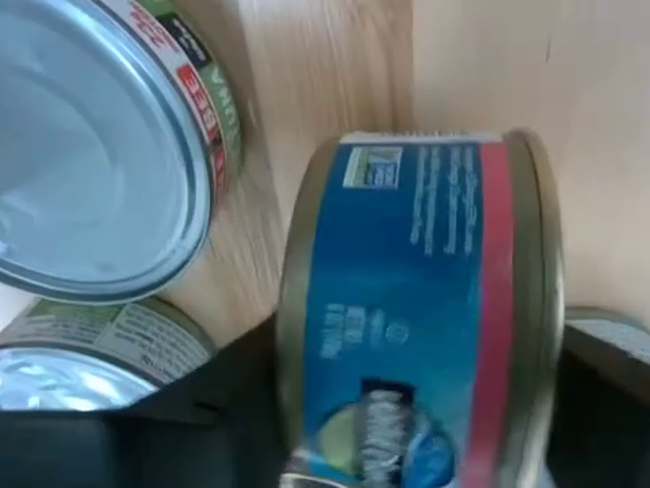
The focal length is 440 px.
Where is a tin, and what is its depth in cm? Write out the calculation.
Position in the image: (420, 312)
Endpoints: (279, 309), (562, 309)
Apparent size = 562 - 279 = 283 px
True size ≈ 4.4 cm
Distance from the camera = focal length × true size / apparent size = 440 × 4.4 / 283 = 6.8 cm
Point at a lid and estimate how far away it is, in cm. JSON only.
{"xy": [68, 171], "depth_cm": 9.4}
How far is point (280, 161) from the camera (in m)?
0.13
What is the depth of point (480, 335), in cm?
6.5
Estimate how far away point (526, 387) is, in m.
0.07
